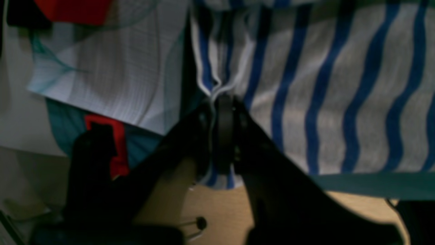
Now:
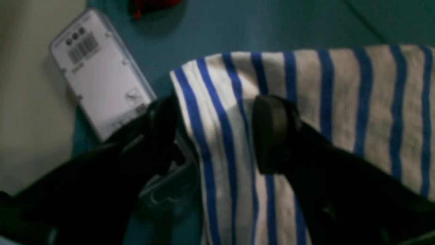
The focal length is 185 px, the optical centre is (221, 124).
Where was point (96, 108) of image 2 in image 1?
out of view
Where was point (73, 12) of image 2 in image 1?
out of view
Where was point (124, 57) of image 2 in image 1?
out of view
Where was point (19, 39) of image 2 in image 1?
out of view
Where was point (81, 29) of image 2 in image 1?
out of view
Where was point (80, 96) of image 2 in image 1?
out of view
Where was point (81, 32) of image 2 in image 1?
out of view
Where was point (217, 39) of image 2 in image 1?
out of view
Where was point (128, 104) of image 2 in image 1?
out of view
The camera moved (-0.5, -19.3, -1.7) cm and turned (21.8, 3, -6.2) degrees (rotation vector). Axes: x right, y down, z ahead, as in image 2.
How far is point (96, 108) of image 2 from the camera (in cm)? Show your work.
Same point in image 1: out of view, so can't triangulate
Depth by eye ≈ 12.9 cm
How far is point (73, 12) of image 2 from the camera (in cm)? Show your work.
Same point in image 1: out of view, so can't triangulate
Depth by eye ≈ 15.9 cm
